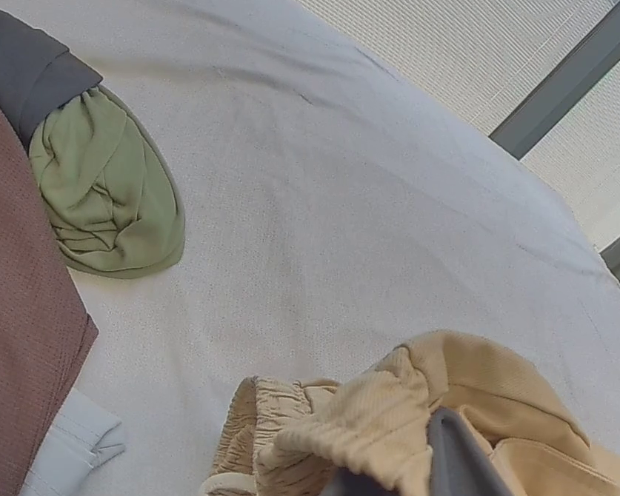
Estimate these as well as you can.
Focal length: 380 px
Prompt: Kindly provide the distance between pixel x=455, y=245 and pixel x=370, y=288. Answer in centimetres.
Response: 22.1 centimeters

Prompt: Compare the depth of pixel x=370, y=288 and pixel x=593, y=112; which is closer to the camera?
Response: Pixel x=370, y=288

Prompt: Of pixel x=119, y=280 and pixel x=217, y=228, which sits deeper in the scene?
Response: Pixel x=217, y=228

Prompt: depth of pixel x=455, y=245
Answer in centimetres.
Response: 51.7 centimeters

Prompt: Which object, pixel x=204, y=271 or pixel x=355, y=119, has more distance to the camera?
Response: Pixel x=355, y=119

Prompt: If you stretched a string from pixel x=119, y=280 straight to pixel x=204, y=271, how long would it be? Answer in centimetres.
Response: 5.9 centimeters

